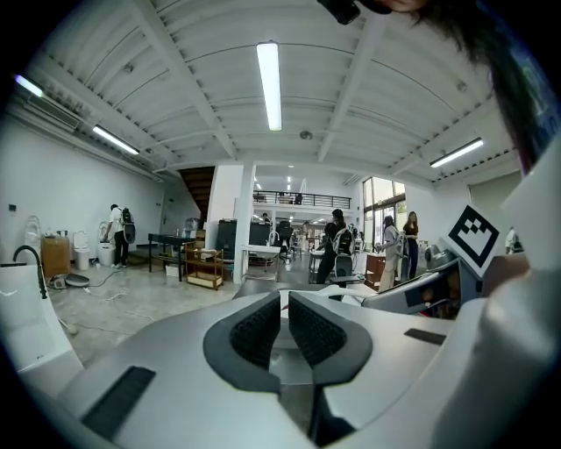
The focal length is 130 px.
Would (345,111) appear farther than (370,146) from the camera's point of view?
No

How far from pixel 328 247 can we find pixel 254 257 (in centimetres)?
163.8

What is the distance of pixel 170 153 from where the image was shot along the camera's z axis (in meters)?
2.529

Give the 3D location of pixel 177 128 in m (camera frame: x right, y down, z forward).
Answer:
(-2.042, -1.903, 1.829)

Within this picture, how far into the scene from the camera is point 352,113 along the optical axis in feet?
4.932

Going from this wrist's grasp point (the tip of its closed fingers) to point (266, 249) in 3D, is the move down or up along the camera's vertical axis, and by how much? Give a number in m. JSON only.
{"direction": "down", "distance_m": 0.404}

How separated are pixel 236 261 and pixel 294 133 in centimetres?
275.3

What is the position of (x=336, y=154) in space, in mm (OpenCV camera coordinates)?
(1220, -1616, 2678)

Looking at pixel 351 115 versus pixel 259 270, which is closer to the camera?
pixel 351 115

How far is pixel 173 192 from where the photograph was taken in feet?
13.018

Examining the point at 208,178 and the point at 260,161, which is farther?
the point at 208,178

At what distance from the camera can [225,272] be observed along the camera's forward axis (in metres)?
2.696

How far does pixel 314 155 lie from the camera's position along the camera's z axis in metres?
2.720

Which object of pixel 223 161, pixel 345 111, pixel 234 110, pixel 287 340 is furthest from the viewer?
pixel 223 161

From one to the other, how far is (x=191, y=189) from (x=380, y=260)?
554.8 centimetres

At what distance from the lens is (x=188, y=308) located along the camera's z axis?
1411 millimetres

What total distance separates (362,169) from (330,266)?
233.8 cm

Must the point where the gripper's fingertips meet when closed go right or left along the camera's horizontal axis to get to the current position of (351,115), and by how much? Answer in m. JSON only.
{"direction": "right", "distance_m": 1.046}

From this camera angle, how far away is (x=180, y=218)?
428.7cm

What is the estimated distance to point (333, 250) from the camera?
217.6 cm

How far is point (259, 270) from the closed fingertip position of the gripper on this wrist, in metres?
2.841

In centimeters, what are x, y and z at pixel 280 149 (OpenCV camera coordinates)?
(-5.0, -170.2, 271.1)

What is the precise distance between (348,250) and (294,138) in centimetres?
229.7

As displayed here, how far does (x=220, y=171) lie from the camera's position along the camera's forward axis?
10.214 ft

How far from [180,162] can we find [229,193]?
1595 millimetres

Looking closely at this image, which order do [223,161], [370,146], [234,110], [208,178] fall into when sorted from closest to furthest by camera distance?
[234,110], [370,146], [223,161], [208,178]

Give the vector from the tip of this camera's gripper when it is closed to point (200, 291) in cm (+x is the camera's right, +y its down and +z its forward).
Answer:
(-143.5, 109.2, 184.7)
